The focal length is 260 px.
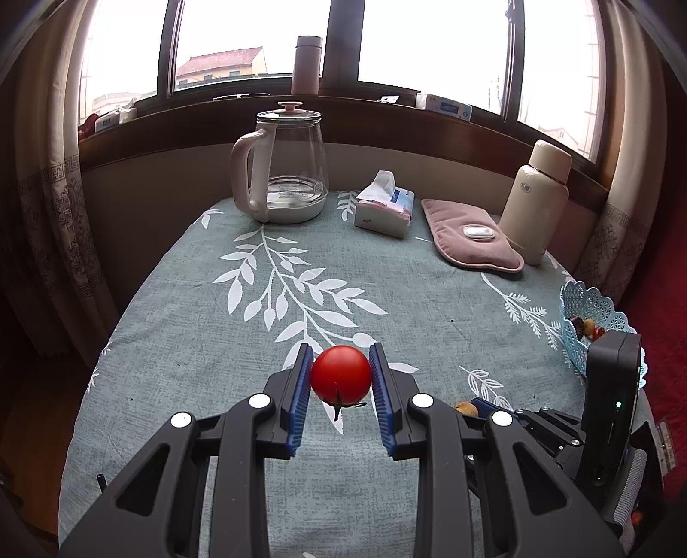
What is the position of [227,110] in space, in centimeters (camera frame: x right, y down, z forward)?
(-27.0, -41.1, 48.8)

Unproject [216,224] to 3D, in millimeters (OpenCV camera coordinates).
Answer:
(-209, -99, 402)

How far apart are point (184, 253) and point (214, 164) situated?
1.178ft

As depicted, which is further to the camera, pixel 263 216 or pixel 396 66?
pixel 396 66

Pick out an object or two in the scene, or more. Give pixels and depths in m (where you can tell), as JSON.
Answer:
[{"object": "tissue pack", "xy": [384, 206], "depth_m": 0.422}, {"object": "white handle", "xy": [260, 171], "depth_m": 0.382}, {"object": "dark stem", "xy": [338, 405]}, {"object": "pink padded pouch", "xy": [470, 238], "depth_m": 0.415}, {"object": "cream flask", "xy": [537, 202], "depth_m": 0.378}]

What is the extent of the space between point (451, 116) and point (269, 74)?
1.689 ft

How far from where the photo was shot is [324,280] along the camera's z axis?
1.089ft

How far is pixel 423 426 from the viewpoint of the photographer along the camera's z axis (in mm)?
70

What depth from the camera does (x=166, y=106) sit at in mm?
526

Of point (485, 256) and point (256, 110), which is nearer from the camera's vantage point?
point (485, 256)

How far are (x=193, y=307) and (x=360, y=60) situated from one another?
2.437 ft

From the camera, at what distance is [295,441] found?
0.229ft

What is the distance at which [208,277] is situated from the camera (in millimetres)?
302

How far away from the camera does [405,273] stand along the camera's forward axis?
0.358 m

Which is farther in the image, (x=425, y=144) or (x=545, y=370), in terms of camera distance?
(x=425, y=144)

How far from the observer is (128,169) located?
20.57 inches

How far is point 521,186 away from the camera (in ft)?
1.298

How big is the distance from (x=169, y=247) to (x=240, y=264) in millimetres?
528
